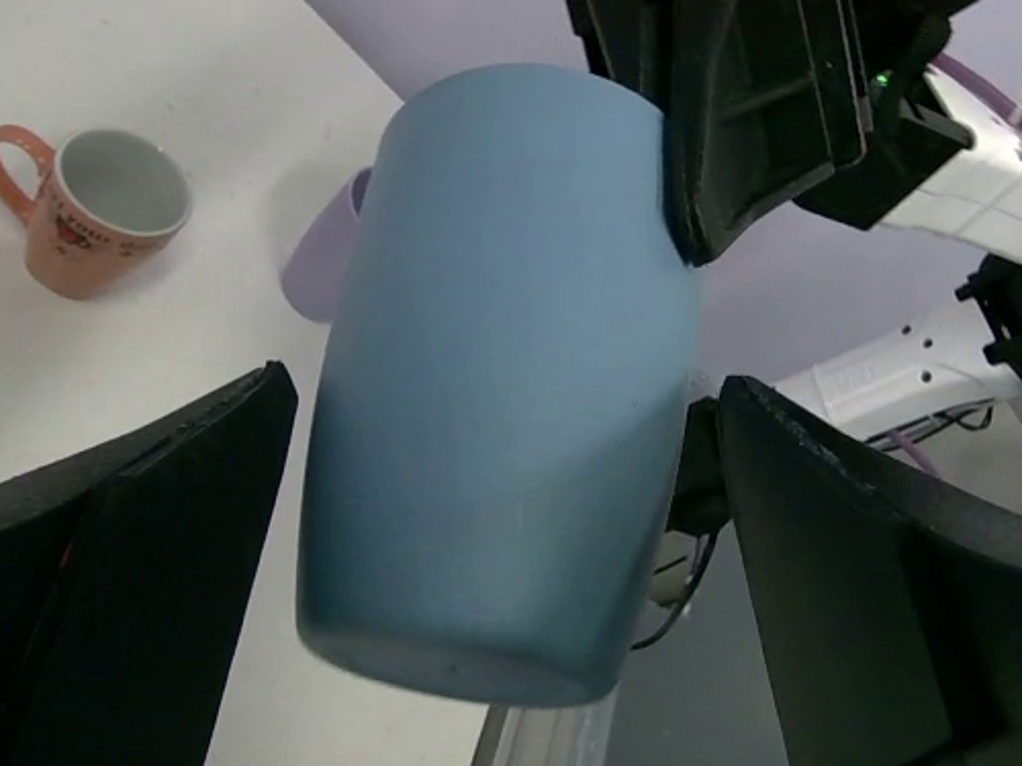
Measured side to side, is the blue cup at x=512, y=354 larger than 1 inch?
Answer: yes
Tell me how far into the scene the mug at x=113, y=201 sits, measured from the camera. No need to be exact. Write numbers in words.
Answer: eighteen inches
Longest visible extent of the blue cup at x=512, y=354? No need to be exact. Write numbers in words.
Answer: four inches
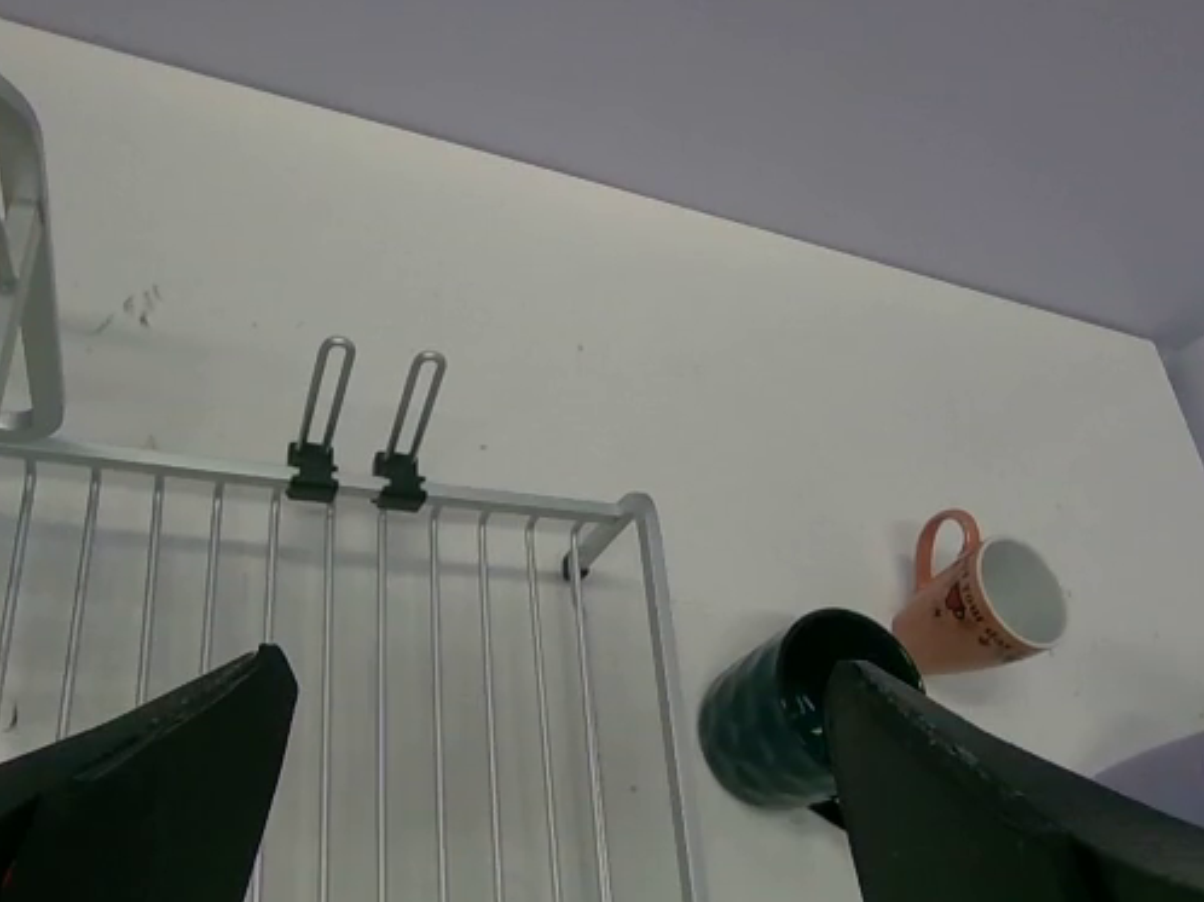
Measured side to side, is the mug at x=965, y=629 larger than 2.1 inches?
Answer: yes
Tell me how far into the scene the mug at x=965, y=629 sits, measured from the camera. No need to be exact. Write numbers in words.
Answer: twenty-one inches
